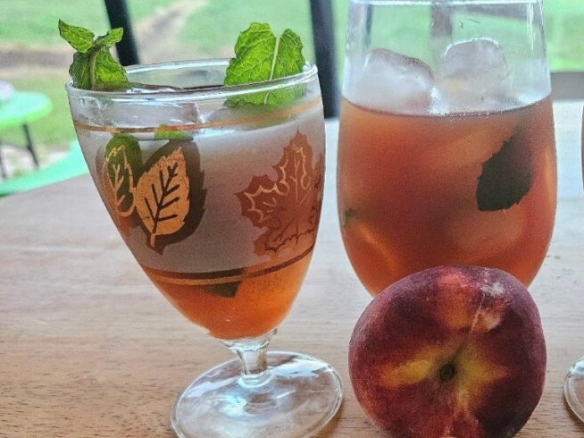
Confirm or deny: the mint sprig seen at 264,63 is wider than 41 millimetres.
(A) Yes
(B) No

(B)

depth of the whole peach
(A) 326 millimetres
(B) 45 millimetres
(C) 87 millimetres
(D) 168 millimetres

(A)

